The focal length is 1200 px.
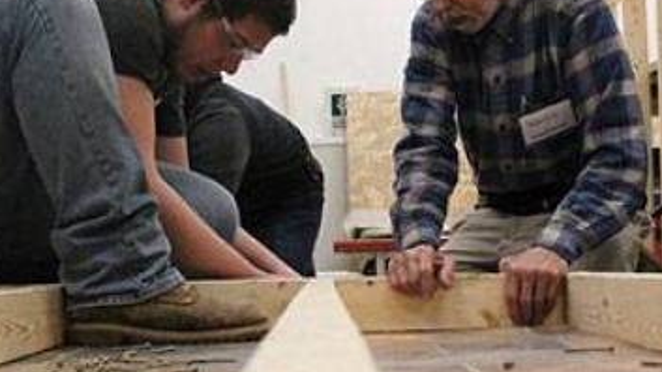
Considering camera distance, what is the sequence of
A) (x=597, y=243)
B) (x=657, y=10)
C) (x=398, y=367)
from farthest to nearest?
1. (x=657, y=10)
2. (x=597, y=243)
3. (x=398, y=367)

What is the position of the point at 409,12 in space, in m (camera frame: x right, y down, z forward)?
(0.55, -1.21, 8.48)

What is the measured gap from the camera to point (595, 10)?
272cm

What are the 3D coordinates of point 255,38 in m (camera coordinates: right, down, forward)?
(-0.15, -0.29, 2.34)

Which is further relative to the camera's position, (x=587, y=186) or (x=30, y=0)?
(x=587, y=186)

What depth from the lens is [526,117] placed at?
2.80m

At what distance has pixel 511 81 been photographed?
2.83 m

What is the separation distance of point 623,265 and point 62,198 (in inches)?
59.3

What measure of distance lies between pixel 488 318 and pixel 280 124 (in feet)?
4.56

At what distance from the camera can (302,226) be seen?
152 inches

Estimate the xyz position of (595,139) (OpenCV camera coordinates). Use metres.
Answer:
(0.58, -0.10, 2.67)

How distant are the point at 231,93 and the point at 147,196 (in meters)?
1.52

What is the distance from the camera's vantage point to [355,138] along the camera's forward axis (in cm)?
827

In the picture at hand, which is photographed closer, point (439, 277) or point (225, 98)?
point (439, 277)

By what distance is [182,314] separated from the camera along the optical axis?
2.07 metres

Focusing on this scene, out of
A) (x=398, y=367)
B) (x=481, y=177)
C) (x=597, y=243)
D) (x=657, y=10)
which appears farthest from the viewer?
(x=657, y=10)

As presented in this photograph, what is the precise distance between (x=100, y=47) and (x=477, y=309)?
0.94 m

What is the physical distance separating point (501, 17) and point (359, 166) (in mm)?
5509

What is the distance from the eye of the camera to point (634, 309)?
1.98m

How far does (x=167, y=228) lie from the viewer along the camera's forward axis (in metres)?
2.32

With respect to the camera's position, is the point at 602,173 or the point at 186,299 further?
the point at 602,173

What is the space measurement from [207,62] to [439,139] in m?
0.76

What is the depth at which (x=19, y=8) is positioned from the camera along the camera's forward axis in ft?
6.57
